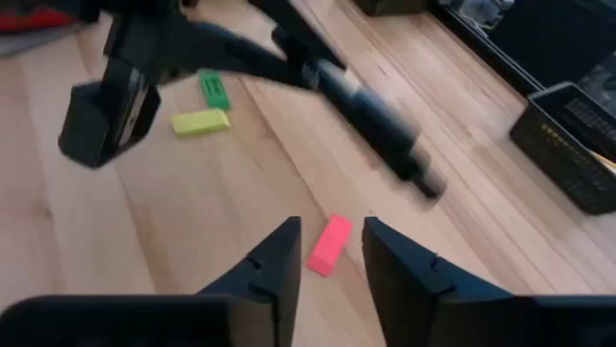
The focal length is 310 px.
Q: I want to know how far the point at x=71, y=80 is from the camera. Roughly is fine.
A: Estimated at 28 cm.
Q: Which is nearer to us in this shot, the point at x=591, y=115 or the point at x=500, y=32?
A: Pretty sure it's the point at x=591, y=115.
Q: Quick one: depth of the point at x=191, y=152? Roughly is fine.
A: Somewhere near 27 cm.
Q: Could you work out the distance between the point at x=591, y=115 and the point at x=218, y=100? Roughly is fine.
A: My estimate is 45 cm.
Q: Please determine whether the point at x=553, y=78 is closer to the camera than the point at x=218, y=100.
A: Nope.
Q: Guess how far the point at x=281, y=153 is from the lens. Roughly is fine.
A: Depth: 29 cm.
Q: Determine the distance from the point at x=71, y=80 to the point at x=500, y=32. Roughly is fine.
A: It's about 232 cm.
